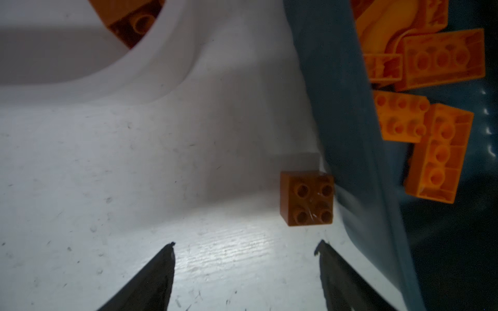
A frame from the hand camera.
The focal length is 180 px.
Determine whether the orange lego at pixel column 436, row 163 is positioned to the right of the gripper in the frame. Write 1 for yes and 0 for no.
1

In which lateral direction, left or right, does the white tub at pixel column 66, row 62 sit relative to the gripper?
left

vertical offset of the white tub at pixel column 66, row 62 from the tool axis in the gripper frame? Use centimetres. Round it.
9 up

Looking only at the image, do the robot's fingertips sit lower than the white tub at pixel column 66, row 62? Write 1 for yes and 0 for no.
1

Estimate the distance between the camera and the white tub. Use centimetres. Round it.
11

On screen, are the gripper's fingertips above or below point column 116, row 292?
above

